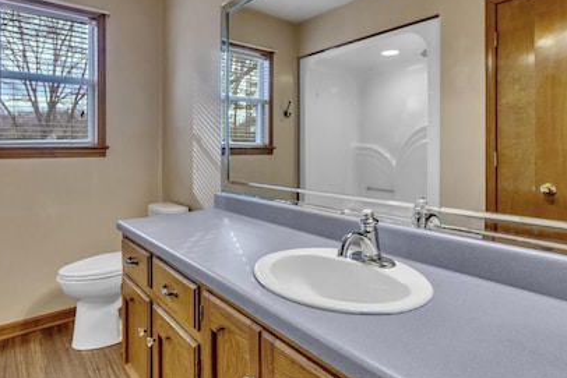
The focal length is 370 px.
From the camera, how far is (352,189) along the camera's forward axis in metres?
1.43

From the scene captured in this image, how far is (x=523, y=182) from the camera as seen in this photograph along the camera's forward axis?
99cm

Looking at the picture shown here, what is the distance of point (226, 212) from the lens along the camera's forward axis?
6.40ft

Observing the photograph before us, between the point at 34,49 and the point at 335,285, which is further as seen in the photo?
the point at 34,49

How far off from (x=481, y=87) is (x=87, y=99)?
2441mm

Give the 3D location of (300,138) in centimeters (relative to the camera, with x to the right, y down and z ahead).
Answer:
(8, -23, 167)

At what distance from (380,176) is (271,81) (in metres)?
0.76

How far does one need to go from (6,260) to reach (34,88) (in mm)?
1071

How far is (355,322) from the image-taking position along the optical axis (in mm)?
763

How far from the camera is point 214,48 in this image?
6.93 feet

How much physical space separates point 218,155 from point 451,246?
4.68 ft

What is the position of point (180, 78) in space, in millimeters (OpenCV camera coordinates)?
(-718, -777, 2509)

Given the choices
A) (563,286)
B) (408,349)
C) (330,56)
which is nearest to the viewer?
(408,349)

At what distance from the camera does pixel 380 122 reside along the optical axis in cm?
131

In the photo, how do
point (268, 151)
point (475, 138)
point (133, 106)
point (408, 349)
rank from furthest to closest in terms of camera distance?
1. point (133, 106)
2. point (268, 151)
3. point (475, 138)
4. point (408, 349)

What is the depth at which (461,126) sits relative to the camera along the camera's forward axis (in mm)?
1090

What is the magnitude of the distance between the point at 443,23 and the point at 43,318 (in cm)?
277

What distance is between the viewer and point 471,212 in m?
1.09

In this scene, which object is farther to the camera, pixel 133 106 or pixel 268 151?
pixel 133 106

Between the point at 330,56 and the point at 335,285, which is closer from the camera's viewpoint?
the point at 335,285

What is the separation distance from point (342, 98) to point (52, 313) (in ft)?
7.61

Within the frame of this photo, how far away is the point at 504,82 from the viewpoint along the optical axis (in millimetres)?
980

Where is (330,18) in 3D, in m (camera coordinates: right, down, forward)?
(0.19, -0.71, 1.46)
